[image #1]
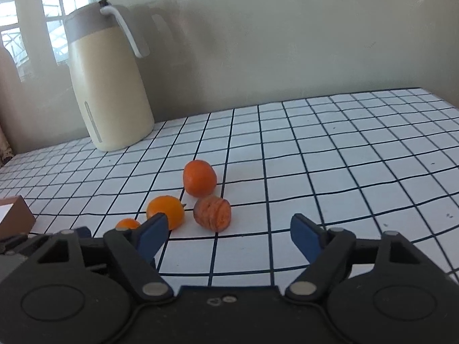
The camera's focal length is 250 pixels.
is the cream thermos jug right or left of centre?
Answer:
left
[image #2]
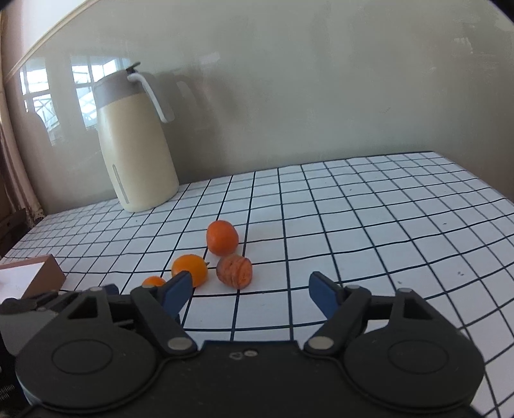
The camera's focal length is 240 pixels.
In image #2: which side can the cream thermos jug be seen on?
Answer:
left
